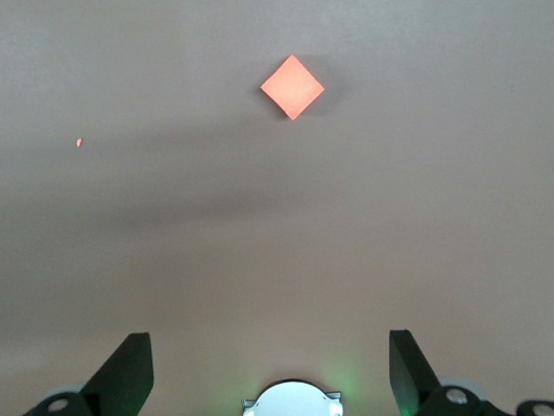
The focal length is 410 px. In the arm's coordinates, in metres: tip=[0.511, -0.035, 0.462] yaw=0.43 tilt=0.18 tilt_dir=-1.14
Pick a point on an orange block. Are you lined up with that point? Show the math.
Orange block: pixel (292, 88)
Going straight down, the gripper lands at: (287, 140)
Gap right in the image ≈ 0.009 m
Gap up in the image ≈ 0.080 m
Image right, in the arm's axes = (cos(yaw), sin(yaw)) = (cos(0.43), sin(0.43)) = (0.909, 0.417)
Image up, in the arm's axes = (-sin(yaw), cos(yaw)) = (-0.417, 0.909)
Move = gap right × image right + gap up × image up = 0.009 × (0.909, 0.417) + 0.080 × (-0.417, 0.909) = (-0.025, 0.076) m
Goal = tip + move = (0.511, -0.035) + (-0.025, 0.076) = (0.486, 0.041) m
Length of the move = √((-0.025)² + 0.076²) = 0.080 m
Lined up (within 0.02 m)? 0.080 ≥ 0.02, so no
